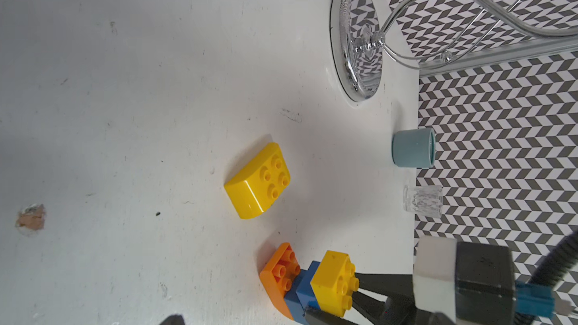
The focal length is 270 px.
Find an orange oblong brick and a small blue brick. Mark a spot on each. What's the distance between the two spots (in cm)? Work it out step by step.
Orange oblong brick: pixel (281, 269), depth ≈ 24.3 cm
Small blue brick: pixel (305, 294), depth ≈ 22.6 cm
Difference in the image plane ≈ 2.5 cm
Depth difference = 24.3 − 22.6 = 1.7 cm
Straight-line distance = √(difference in the image plane² + depth difference²) = √(2.5² + 1.7²) = 3.0 cm
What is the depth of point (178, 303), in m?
0.179
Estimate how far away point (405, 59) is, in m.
0.668
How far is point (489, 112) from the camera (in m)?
0.712
